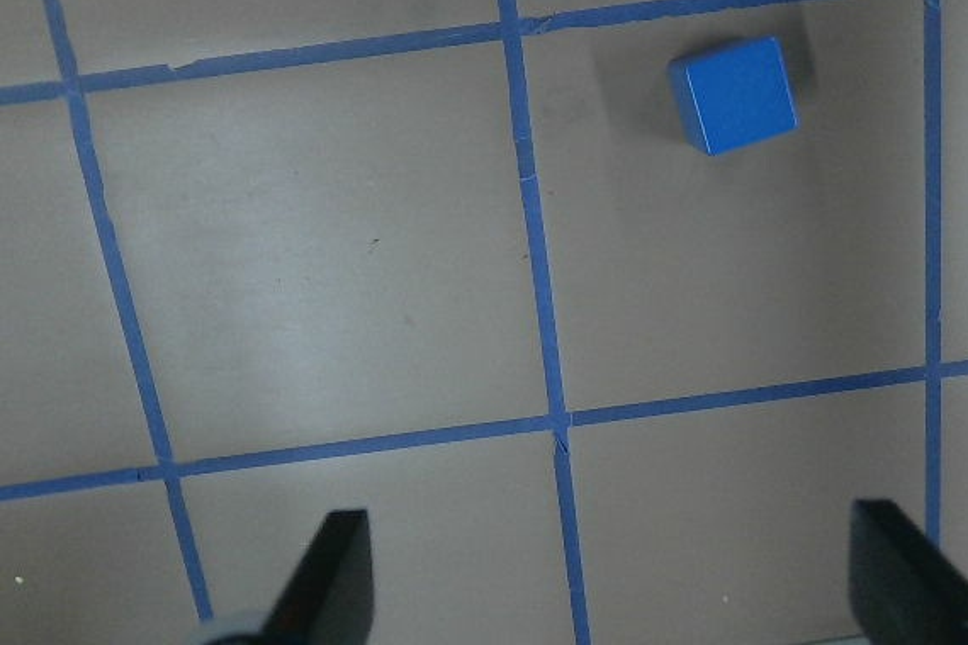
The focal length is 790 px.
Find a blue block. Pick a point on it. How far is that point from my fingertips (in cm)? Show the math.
Where the fingertips would meet: pixel (606, 527), depth ≈ 16.0 cm
Blue block: pixel (734, 97), depth ≈ 40.2 cm
Ahead = object depth - fingertip depth = 40.2 - 16.0 = 24.2 cm
Right of the fingertips ≈ 8.2 cm
Down from the fingertips ≈ -12.9 cm
Distance = √(ahead² + right² + down²) = √(24.2² + 8.2² + (-12.9)²) = 28.6 cm
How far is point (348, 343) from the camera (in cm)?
47.7
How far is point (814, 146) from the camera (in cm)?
46.1
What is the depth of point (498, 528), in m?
0.51
